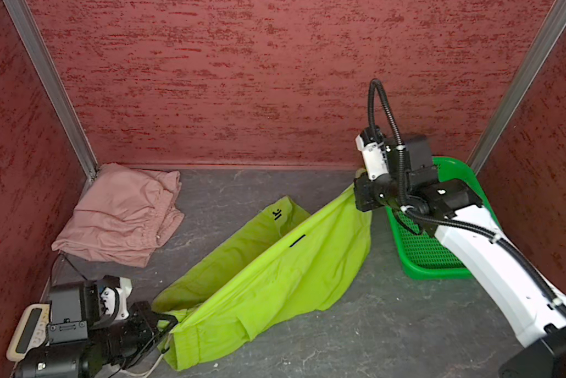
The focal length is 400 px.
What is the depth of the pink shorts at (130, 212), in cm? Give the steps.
Edge pixels: (78, 203), (182, 222)
Real size ≈ 30.0 cm
Size in pixels = √((182 − 78)² + (222 − 203)²) = 106 px
Depth = focal length × real size ÷ size in pixels = 400 × 30.0 ÷ 106 = 113.2 cm
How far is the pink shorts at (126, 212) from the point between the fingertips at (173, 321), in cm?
46.2
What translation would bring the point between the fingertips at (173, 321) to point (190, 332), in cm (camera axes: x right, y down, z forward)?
1.9, 4.0, 6.6
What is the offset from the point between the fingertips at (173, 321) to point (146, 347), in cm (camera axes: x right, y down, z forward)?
-1.8, 1.1, -10.0
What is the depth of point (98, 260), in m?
1.016
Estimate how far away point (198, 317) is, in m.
0.705
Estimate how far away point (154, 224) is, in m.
1.044
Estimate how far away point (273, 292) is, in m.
0.811
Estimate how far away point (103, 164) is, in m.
1.271
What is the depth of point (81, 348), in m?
0.487
